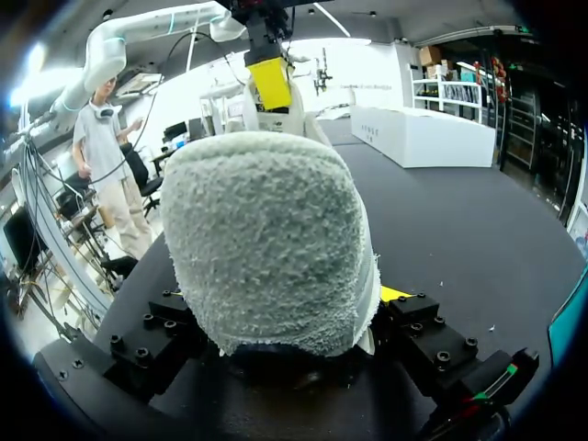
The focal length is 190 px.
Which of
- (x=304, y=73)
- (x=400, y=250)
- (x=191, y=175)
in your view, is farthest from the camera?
(x=304, y=73)

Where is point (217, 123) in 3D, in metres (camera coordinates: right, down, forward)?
(-0.825, -0.983, 1.768)

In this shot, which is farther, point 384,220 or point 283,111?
point 384,220

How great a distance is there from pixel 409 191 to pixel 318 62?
1.547 m

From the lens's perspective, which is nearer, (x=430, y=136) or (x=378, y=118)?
(x=430, y=136)

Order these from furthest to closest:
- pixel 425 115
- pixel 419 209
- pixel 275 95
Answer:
pixel 425 115, pixel 419 209, pixel 275 95

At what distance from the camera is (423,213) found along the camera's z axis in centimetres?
18.9

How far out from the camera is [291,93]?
12.6 centimetres

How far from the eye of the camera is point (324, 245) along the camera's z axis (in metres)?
0.050

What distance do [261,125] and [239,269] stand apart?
12.6cm

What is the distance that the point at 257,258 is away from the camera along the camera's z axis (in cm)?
4.8

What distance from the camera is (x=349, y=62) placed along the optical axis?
297.6cm

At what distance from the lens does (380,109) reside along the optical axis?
1.127 feet

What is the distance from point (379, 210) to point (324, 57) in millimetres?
1598

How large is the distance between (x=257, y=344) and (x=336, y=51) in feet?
15.003

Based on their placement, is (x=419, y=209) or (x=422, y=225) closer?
(x=422, y=225)

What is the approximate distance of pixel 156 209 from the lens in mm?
2291

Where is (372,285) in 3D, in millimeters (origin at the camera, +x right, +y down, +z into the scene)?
(30, 26, 68)

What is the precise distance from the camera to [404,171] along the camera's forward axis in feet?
0.973

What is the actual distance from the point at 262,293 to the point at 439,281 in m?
0.140

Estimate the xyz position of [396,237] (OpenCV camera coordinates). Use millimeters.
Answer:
(96, 20, 167)

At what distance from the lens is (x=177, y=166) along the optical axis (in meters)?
0.045

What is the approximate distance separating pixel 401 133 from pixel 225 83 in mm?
1811
